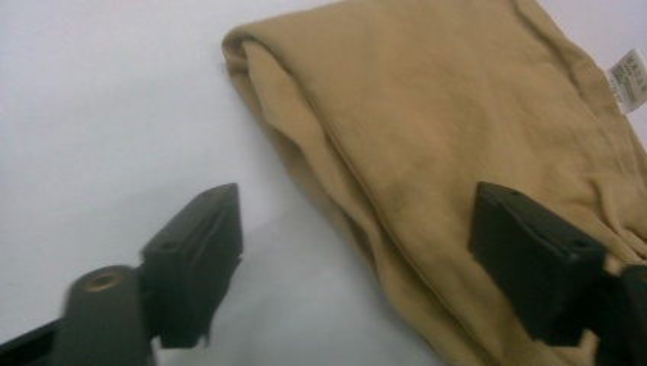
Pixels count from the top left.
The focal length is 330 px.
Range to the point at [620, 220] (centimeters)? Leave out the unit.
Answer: 12.9
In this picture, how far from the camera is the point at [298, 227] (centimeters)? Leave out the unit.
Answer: 13.1
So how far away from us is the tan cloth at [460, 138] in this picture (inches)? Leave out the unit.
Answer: 5.0
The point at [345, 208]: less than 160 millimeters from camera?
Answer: Yep
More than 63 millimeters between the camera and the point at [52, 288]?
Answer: Yep
